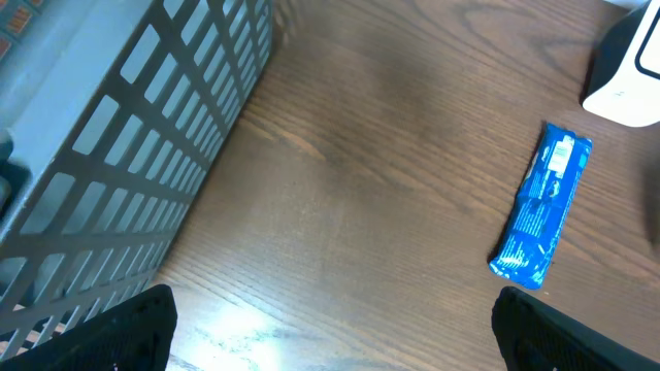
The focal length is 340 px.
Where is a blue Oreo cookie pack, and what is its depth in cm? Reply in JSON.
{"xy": [543, 199], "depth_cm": 37.1}
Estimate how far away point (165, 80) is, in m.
0.17
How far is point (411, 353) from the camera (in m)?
0.36
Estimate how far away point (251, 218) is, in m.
0.37
